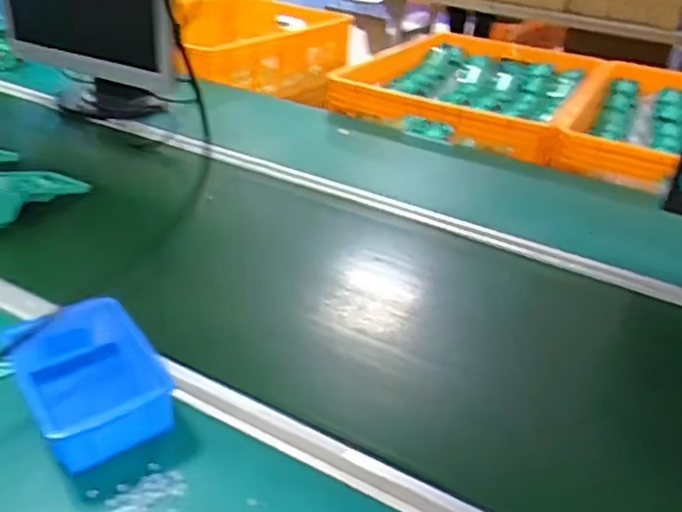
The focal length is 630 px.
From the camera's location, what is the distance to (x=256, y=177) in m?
1.034

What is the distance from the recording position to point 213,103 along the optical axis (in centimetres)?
147.7

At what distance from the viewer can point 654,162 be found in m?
0.977

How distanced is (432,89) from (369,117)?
1.575 ft

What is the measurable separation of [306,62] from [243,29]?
40.7 centimetres

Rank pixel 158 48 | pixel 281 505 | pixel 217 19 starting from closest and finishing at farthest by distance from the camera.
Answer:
1. pixel 281 505
2. pixel 158 48
3. pixel 217 19

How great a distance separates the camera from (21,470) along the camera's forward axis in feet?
1.608

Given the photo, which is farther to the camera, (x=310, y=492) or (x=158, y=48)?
(x=158, y=48)

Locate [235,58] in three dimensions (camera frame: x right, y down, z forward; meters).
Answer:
(-0.266, -0.500, 1.600)

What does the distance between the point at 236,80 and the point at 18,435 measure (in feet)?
4.096

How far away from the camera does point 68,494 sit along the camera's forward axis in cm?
47.4

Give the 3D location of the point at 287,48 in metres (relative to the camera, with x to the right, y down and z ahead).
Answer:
(-0.142, -0.550, 1.678)

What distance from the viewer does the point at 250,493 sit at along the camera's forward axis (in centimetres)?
47.0

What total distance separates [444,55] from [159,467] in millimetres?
1442

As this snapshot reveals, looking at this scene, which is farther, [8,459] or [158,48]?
[158,48]

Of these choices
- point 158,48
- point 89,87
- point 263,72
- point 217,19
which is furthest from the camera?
point 217,19

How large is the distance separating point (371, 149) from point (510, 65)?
2.058 ft

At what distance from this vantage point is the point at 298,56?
1.719m

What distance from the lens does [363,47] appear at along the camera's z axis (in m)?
2.266

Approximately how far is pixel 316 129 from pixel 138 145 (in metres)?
0.392

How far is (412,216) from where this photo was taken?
99.5 cm

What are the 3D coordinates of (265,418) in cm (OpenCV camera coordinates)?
(-6.5, 14.0, 54.6)

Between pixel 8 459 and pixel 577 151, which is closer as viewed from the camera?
pixel 8 459
